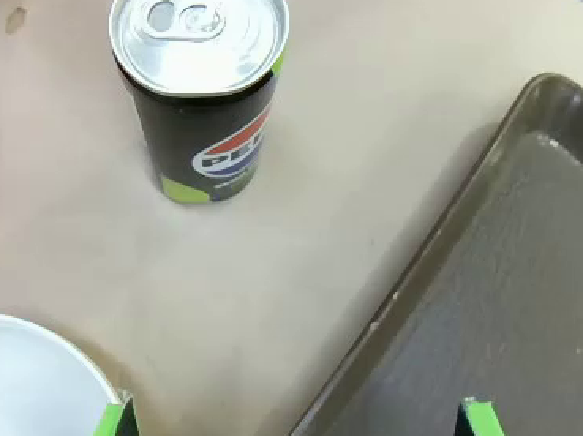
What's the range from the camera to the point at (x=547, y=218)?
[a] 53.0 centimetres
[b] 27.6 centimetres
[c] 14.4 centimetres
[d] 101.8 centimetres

b

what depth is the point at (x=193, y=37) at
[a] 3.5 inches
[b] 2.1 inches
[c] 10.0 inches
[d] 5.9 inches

d

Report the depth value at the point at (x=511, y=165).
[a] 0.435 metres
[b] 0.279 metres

b

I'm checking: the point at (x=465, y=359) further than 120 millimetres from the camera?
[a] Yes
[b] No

a

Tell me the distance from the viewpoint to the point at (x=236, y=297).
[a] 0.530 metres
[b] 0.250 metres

b

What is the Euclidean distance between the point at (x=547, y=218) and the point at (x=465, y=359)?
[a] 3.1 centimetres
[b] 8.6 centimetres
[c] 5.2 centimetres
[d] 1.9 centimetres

b

